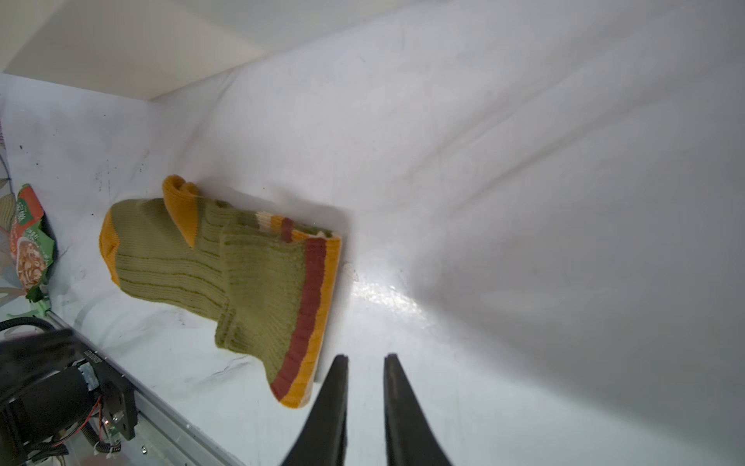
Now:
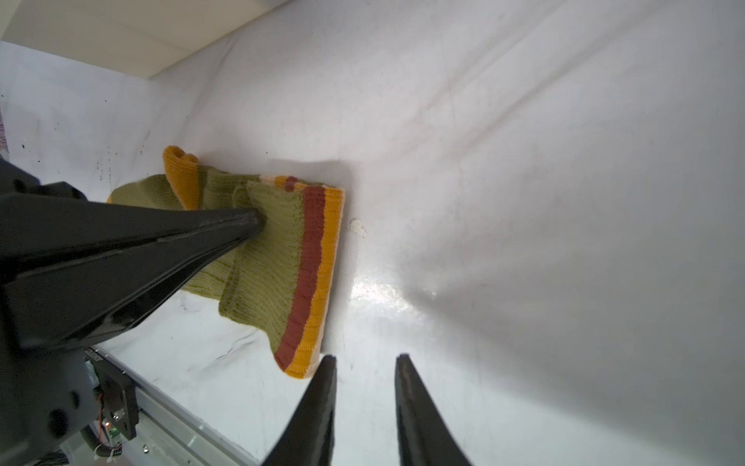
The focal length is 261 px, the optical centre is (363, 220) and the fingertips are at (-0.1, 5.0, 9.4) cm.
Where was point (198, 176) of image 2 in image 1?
[197, 207]
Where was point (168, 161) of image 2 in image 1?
[168, 193]
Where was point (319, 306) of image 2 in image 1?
[315, 344]
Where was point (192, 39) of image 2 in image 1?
[192, 73]
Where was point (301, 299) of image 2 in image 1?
[298, 340]
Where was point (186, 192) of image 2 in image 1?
[185, 222]
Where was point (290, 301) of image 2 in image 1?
[287, 341]
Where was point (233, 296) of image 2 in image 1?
[230, 326]
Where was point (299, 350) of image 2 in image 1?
[295, 384]
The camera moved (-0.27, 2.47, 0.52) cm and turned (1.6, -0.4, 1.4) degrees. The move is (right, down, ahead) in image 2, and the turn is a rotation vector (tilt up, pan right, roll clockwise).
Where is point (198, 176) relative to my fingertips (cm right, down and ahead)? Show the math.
Match in image 1: (197, 207)
Lens distortion: small
With the camera's turn undone = (197, 207) rotated by (-1.6, 0.4, -1.4) degrees = (199, 218)
Shift in y = 218 - 176 = 42 px
Pixels from centre = 218 - 220 = -2 px
Depth = (focal length * move down - pixels from centre * move ahead) / shift = (261 * 2.47 - (-2) * 0.52) / 42 = (644.67 - (-1.04)) / 42 = 645.71 / 42 = 15.4 cm
Right of the camera = (x - centre x) * depth / focal length = (198 - 363) * 15.4 / 261 = -9.7 cm
Down from the camera = (y - centre y) * depth / focal length = (176 - 220) * 15.4 / 261 = -2.6 cm
From the fingertips = (right, down, depth) - fingertips = (-9.7, -2.6, 15.4) - (-0.1, 5.0, 9.4) = (-9.6, -7.6, 6.0) cm
Would closing now pinch that exact spot? no
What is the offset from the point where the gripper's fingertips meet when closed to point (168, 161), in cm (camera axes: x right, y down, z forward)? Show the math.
Match in image 1: (168, 193)
Lens distortion: small
With the camera's turn undone = (168, 193) rotated by (-1.6, 0.4, -1.4) degrees = (171, 205)
Shift in y = 205 - 161 = 44 px
Pixels from centre = 205 - 220 = -15 px
Depth = (focal length * move down - pixels from centre * move ahead) / shift = (261 * 2.47 - (-15) * 0.52) / 44 = (644.67 - (-7.8)) / 44 = 652.47 / 44 = 14.8 cm
Right of the camera ≈ -11.0 cm
Down from the camera ≈ -3.1 cm
From the fingertips = (right, down, depth) - fingertips = (-11.0, -3.1, 14.8) - (-0.1, 5.0, 9.4) = (-10.9, -8.1, 5.4) cm
Would closing now pinch that exact spot? no
